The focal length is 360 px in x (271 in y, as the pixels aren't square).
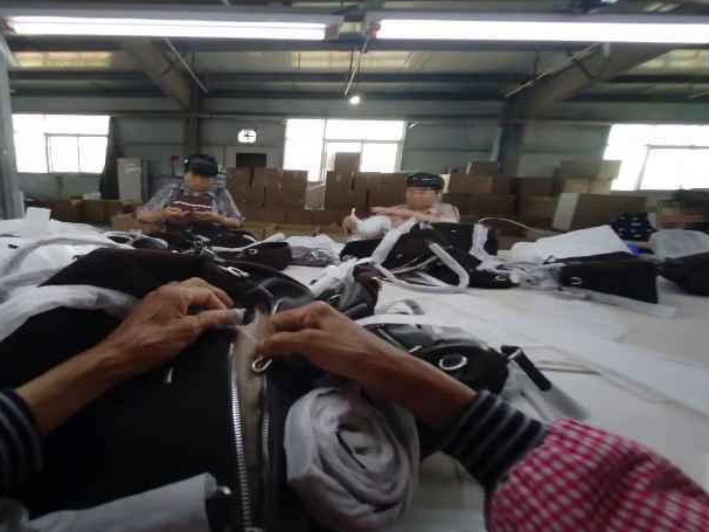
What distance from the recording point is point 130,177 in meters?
5.851

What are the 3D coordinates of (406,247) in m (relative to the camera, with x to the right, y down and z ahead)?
(0.160, -0.088, 1.325)

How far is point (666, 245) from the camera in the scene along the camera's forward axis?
1.979 meters

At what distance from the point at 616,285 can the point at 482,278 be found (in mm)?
336

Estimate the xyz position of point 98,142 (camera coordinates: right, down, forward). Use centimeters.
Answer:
(-533.2, -343.0, 633.2)

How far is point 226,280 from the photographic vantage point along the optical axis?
0.377 meters

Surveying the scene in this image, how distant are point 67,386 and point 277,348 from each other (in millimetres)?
153

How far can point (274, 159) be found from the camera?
5.706m

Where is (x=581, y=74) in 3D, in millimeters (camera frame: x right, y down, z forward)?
(2774, -3243, 5222)

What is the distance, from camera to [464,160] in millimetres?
7367

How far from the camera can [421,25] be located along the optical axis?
3.902ft

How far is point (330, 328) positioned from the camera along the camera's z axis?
0.992 feet

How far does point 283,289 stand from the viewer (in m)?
0.456

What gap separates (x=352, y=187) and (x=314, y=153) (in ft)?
3.505

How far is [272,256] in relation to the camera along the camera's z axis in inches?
43.94

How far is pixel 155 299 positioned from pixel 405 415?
0.231 metres

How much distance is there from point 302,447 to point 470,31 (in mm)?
1749
